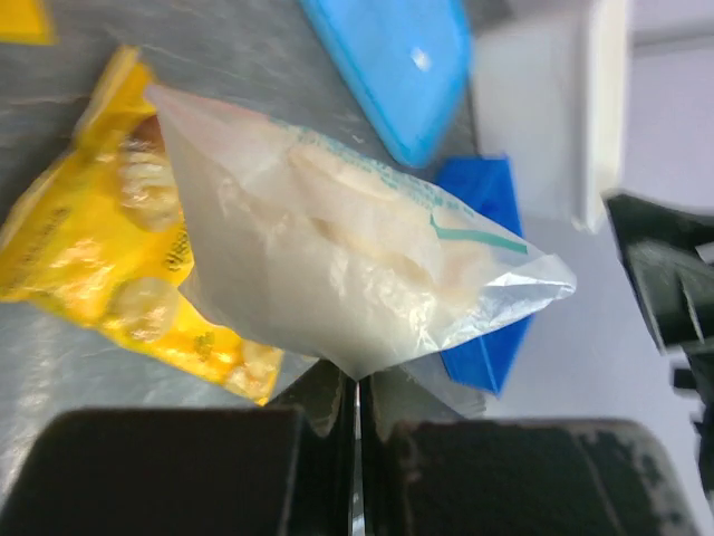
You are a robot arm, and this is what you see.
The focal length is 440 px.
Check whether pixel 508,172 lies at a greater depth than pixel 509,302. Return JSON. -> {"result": true}
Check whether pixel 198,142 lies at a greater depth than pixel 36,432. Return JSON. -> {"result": false}
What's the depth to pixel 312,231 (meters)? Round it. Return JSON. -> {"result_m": 0.10}
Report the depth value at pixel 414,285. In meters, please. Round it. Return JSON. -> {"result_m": 0.10}
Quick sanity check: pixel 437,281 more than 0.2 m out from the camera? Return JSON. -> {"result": false}
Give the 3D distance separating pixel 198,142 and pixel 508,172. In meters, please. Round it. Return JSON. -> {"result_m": 0.58}
